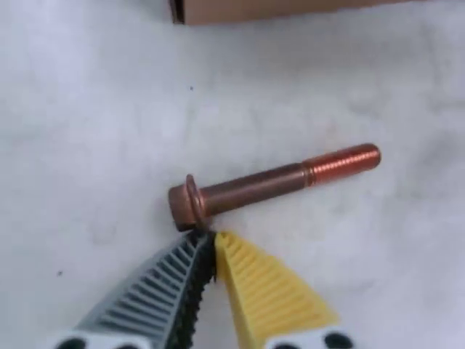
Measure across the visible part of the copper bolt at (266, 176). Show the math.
Real span ≈ 8.3 cm
Opposite edges: (170, 209), (366, 143)
Apparent span = √((366 - 170)² + (209 - 143)²) = 207 px
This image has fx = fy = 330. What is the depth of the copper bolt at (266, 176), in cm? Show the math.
Distance from the camera = focal length × real span / apparent span = 330 × 8.3 / 207 = 13.2 cm
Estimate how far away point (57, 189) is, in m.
0.12
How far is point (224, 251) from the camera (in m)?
0.11
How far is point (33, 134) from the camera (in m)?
0.12
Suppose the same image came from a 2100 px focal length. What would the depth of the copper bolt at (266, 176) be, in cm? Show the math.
Distance from the camera = focal length × real span / apparent span = 2100 × 8.3 / 207 = 84.2 cm
